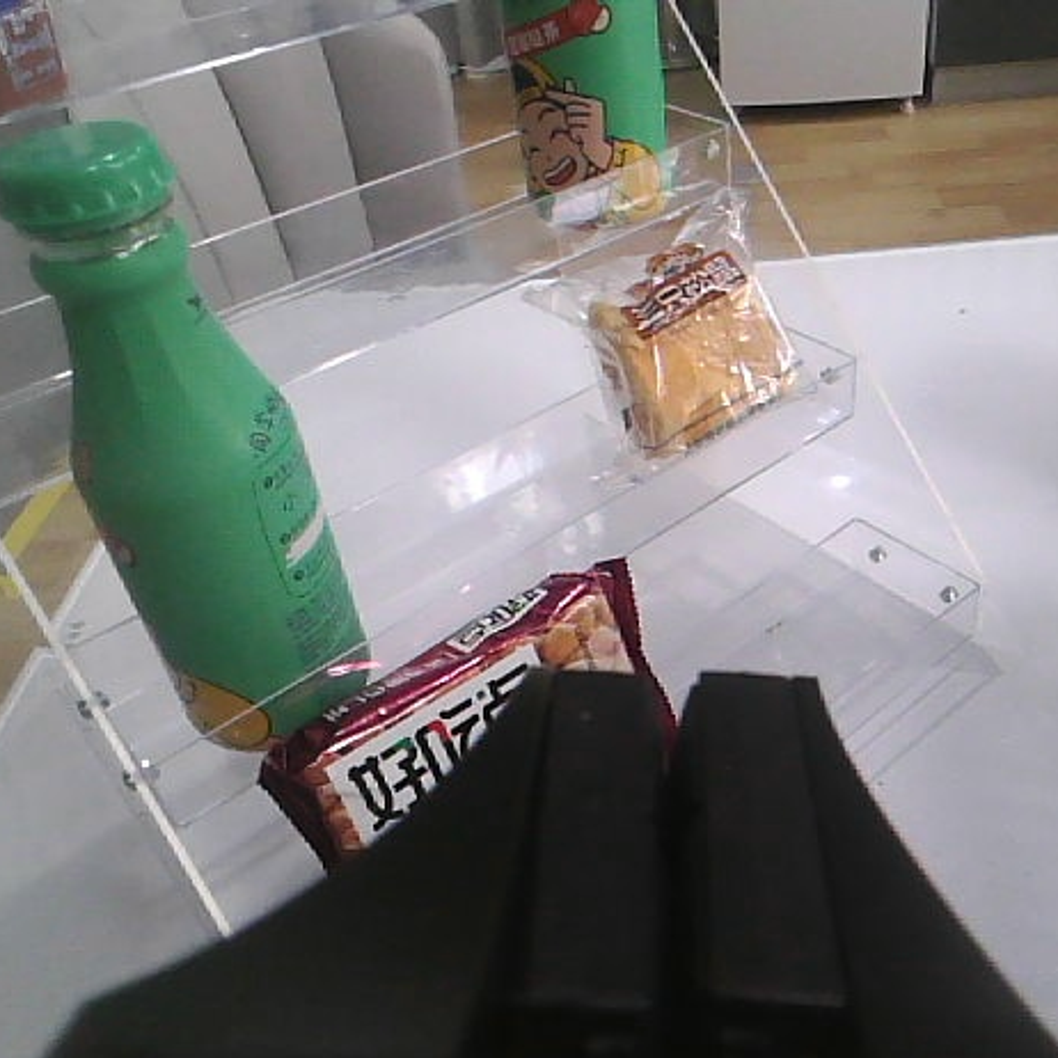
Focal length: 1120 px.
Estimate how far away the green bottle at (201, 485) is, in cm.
33.9
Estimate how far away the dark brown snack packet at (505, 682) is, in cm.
38.4
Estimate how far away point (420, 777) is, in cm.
37.3
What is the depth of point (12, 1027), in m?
0.428
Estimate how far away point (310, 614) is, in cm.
37.4
